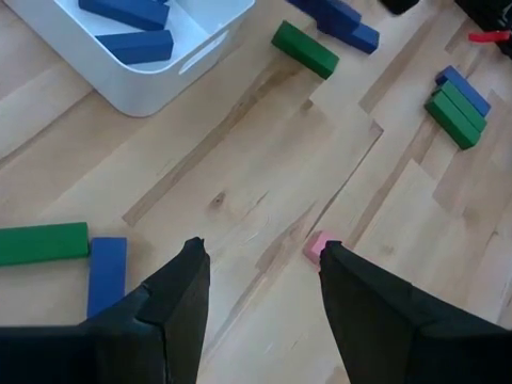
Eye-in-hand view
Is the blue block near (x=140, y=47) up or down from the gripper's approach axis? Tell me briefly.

You'd move up.

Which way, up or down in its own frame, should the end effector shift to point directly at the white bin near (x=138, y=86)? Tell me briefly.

The gripper should go up.

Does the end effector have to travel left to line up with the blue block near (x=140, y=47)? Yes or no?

yes

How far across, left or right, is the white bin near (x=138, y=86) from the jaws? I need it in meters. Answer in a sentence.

The TCP must translate sideways to align with the white bin near (x=138, y=86), by 0.079 meters left.

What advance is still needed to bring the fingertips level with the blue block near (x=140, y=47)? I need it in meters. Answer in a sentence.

Measured along the approach axis, the fingertips are short of the blue block near (x=140, y=47) by 0.223 meters.

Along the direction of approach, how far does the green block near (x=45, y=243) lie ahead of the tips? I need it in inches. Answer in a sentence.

In the pointing direction, the distance still to close between the jaws and the green block near (x=45, y=243) is 4.6 inches.

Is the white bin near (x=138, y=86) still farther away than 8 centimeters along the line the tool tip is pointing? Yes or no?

yes

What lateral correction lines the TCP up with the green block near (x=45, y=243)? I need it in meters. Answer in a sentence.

To line the gripper up with the green block near (x=45, y=243), it needs to move 0.142 meters left.

